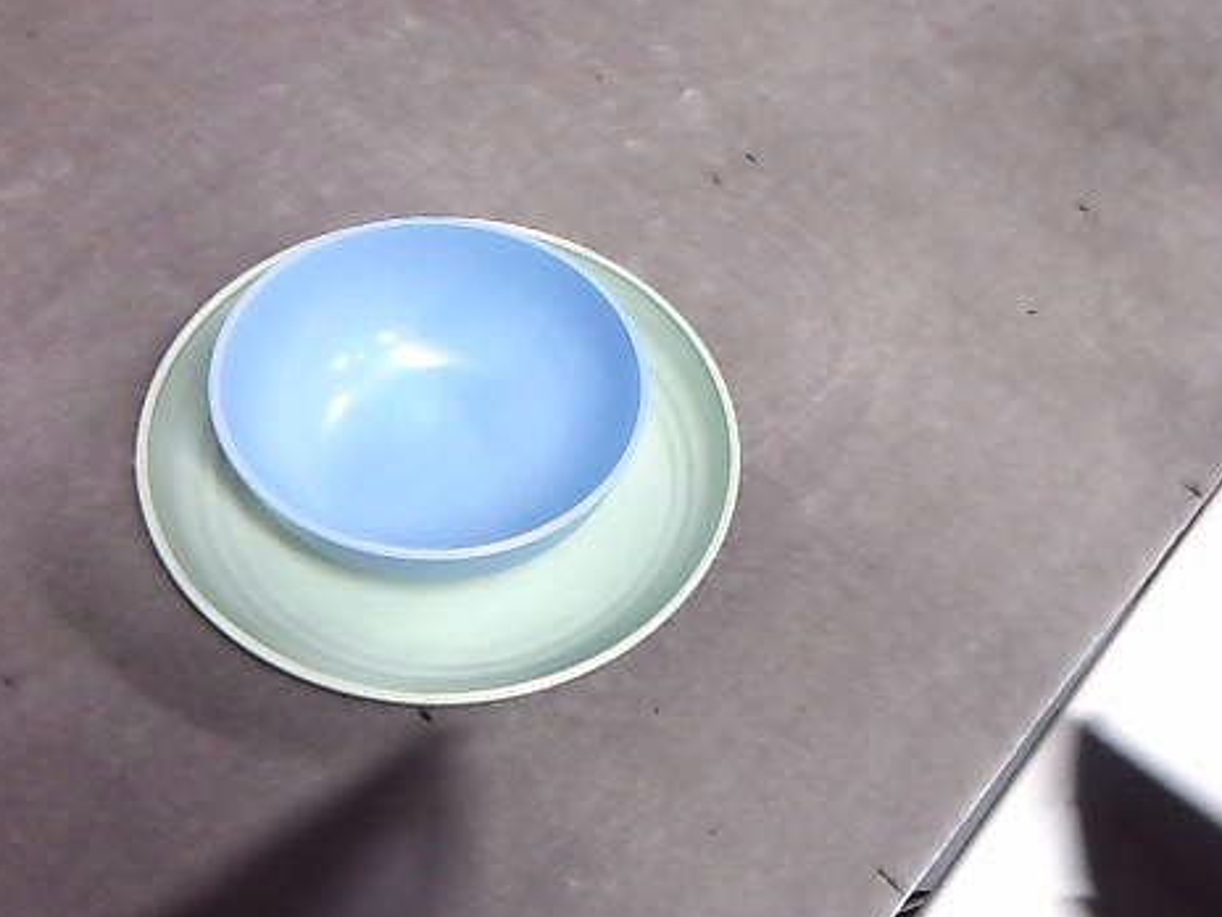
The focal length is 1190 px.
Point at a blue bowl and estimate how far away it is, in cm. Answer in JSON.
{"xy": [430, 386], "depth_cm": 43.8}
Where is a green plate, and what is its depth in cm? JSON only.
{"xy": [522, 628], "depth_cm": 40.6}
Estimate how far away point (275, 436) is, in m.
0.395
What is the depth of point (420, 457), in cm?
42.4
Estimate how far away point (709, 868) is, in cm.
37.9
